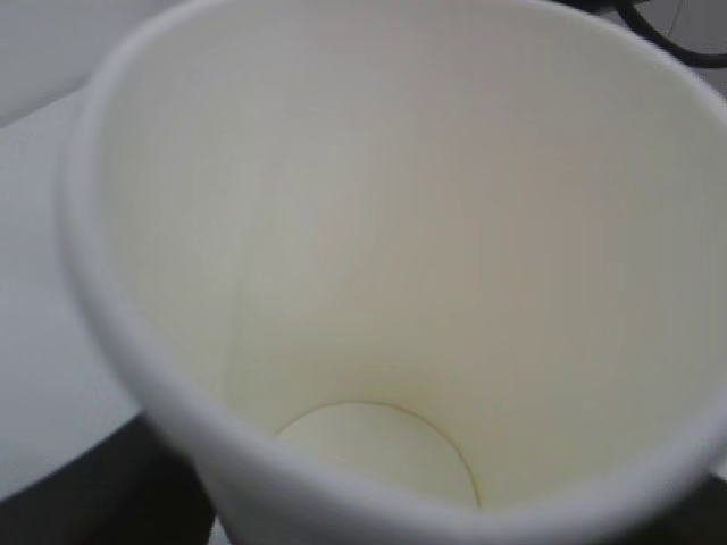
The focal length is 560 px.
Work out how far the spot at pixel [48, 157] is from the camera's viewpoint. 44.0 cm
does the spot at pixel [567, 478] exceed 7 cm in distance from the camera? yes
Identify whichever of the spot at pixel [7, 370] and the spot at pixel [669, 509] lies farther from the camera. the spot at pixel [7, 370]
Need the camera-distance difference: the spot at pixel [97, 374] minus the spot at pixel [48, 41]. -24.0 cm
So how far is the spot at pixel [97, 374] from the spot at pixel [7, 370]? 5.3 cm
